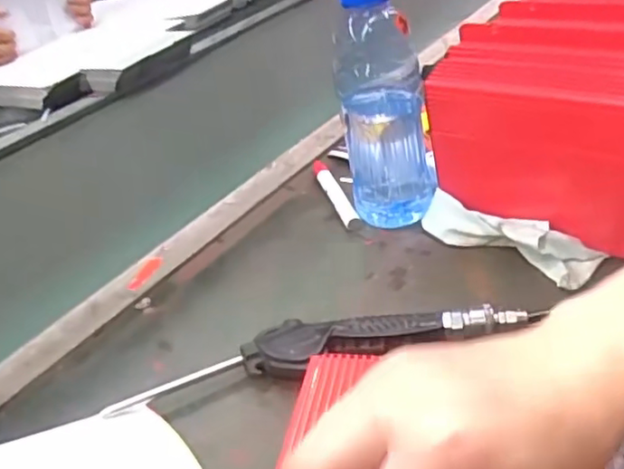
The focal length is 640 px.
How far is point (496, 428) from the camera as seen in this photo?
199mm

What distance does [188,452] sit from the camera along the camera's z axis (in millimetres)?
389

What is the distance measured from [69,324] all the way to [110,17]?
32.52 inches

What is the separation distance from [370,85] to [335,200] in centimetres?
12.5

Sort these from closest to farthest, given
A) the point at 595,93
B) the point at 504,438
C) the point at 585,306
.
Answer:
1. the point at 504,438
2. the point at 585,306
3. the point at 595,93

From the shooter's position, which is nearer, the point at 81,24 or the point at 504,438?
the point at 504,438

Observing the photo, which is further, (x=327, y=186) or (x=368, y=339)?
(x=327, y=186)

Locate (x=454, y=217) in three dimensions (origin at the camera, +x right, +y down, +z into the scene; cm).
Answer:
(11.7, -1.4, 53.0)

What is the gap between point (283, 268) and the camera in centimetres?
53.6

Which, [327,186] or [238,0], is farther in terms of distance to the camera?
[238,0]

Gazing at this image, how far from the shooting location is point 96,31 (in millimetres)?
1110

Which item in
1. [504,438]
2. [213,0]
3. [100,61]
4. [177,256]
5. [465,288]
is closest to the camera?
[504,438]

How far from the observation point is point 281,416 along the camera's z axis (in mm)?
411

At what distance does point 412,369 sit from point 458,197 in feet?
1.08

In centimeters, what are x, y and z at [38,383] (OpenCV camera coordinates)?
(-19.4, 10.6, 45.7)

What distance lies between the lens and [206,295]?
0.51m

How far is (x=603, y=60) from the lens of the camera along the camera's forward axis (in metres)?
0.44

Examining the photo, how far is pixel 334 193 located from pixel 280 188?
6.2cm

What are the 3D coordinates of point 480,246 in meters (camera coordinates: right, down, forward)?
(0.137, 0.010, 0.525)

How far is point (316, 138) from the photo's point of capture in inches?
28.75

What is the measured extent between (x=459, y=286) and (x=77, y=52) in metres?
0.80

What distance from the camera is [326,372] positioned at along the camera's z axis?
13.75 inches

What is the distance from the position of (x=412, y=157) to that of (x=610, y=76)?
182 millimetres
